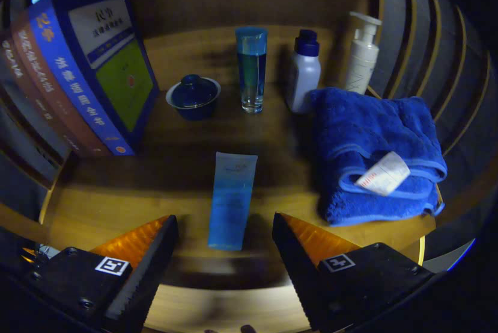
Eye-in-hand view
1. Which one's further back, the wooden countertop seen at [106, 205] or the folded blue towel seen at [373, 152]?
It would be the wooden countertop.
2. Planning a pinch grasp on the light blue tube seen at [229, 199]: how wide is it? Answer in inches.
Around 1.5 in across.
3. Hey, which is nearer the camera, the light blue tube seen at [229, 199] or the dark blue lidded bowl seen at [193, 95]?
The light blue tube is closer.
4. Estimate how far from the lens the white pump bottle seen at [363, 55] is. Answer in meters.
It's roughly 0.193 m from the lens.
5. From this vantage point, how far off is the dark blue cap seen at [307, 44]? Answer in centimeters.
Estimated at 18.1 cm.
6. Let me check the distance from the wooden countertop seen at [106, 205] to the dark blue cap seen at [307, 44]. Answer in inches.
That's roughly 12.3 in.
